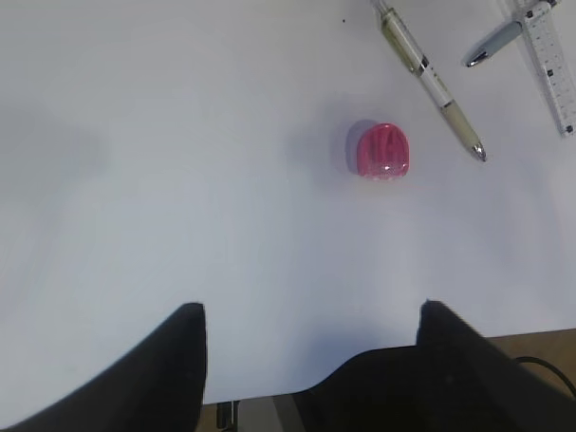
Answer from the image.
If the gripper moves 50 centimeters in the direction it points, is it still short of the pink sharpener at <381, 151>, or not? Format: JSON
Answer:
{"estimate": false}
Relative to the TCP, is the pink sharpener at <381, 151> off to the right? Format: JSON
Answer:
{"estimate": true}
